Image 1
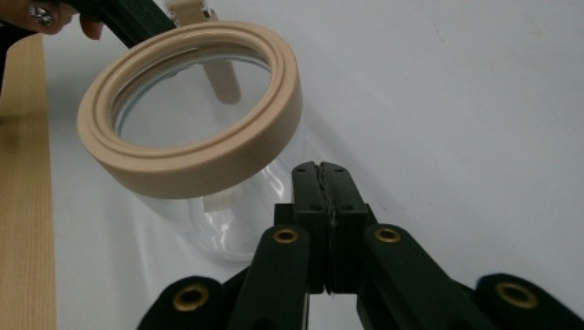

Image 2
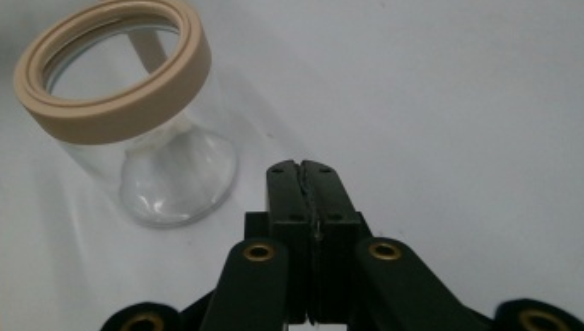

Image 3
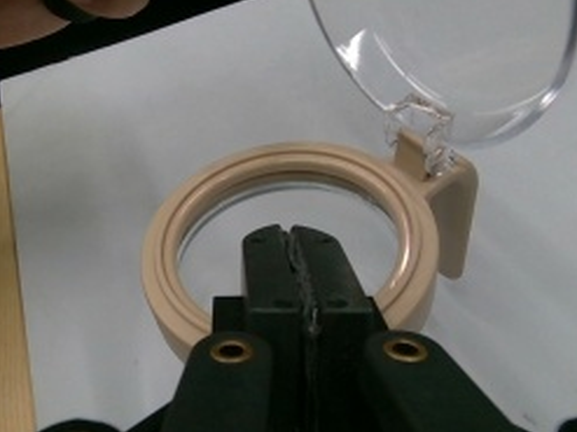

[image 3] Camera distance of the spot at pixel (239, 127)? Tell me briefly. Around 0.324 meters.
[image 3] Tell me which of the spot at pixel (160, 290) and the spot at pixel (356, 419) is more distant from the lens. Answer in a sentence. The spot at pixel (160, 290) sits farther back.
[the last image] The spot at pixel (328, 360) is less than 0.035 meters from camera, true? no
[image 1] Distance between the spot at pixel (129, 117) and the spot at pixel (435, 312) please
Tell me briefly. Estimated: 0.124 meters.
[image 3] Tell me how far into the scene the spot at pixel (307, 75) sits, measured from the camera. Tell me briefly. Estimated at 0.356 meters.
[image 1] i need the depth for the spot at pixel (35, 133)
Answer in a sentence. I'd estimate 0.265 meters.
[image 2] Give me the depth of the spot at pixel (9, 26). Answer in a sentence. Its depth is about 0.329 meters.
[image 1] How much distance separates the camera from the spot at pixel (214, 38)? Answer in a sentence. I'd say 0.126 meters.
